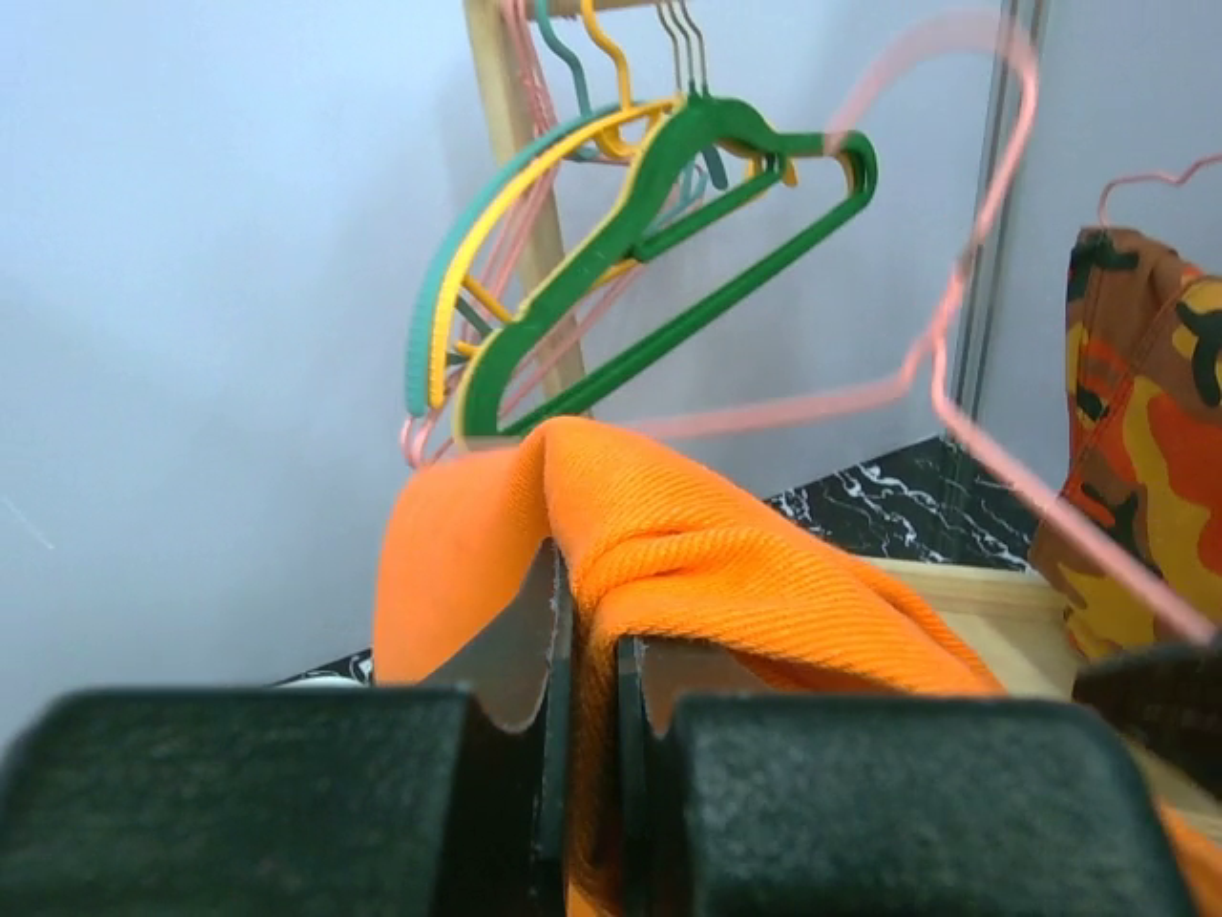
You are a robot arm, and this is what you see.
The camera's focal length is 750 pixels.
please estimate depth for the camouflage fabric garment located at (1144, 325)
approx. 48.6 cm

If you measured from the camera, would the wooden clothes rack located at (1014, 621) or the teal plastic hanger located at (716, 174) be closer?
the teal plastic hanger

